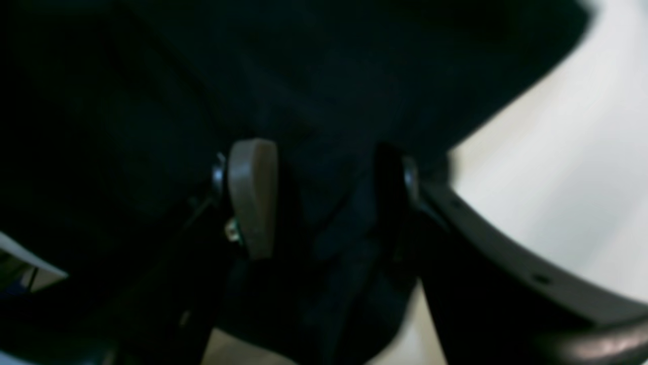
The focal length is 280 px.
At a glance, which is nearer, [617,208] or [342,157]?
[342,157]

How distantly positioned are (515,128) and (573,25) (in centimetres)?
5.9

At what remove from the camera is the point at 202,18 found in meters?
0.109

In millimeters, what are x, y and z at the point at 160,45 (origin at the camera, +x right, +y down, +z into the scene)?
(-63, -52, 106)

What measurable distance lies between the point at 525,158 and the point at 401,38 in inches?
4.17

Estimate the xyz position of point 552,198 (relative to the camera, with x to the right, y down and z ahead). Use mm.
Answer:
(143, 10, 173)

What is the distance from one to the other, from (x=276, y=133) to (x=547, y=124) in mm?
155

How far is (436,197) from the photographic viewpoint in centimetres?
8.0

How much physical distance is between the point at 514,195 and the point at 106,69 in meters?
0.214

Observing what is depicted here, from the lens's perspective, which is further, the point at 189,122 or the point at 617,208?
the point at 617,208

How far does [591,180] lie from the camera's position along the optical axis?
0.576 feet

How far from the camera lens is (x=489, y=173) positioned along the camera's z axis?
159mm

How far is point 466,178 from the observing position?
15.7 centimetres

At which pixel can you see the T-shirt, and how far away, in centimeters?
(329, 102), 12.0 centimeters

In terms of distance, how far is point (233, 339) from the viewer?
0.459ft

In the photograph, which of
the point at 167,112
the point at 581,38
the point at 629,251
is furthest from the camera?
the point at 629,251

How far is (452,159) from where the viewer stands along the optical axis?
153mm

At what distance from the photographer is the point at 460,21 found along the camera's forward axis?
0.404ft
